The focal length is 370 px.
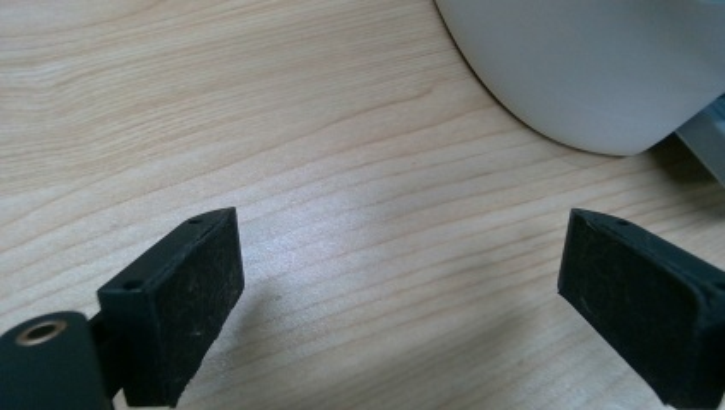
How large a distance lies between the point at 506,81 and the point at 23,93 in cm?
18.6

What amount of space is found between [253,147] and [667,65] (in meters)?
0.128

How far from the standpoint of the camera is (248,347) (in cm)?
10.3

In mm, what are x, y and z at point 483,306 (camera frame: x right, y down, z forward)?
(36, 30, 111)

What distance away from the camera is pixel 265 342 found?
4.09 inches

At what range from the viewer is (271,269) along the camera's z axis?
4.48 inches

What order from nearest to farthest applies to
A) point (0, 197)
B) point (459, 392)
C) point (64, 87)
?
point (459, 392) → point (0, 197) → point (64, 87)

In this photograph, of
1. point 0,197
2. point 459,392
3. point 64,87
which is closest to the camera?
point 459,392

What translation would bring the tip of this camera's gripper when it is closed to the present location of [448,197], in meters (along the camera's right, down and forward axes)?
(0.020, -0.010, 0.015)

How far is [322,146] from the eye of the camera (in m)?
0.136

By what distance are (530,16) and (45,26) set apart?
0.199 metres

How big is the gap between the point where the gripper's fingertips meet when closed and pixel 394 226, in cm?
0.9

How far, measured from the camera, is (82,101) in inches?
5.60

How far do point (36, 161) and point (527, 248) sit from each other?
0.170 m

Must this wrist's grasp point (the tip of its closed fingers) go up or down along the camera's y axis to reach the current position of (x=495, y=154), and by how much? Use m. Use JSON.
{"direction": "up", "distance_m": 0.026}

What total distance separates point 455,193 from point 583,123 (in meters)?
0.049

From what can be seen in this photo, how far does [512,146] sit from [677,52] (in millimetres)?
54

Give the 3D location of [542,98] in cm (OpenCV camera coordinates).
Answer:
(6.3, -3.8, 12.9)

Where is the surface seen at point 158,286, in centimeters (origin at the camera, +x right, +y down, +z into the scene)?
(-3.4, 1.3, 6.1)

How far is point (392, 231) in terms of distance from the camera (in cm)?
12.1

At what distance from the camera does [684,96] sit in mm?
107

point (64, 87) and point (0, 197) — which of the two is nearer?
point (0, 197)

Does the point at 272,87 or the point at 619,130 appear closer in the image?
the point at 619,130

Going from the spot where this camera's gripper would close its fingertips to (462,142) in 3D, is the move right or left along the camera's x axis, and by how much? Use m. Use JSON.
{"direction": "right", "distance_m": 0.028}

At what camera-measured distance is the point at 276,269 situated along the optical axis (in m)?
0.114

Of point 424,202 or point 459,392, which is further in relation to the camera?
point 424,202

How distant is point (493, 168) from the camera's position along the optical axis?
0.442ft
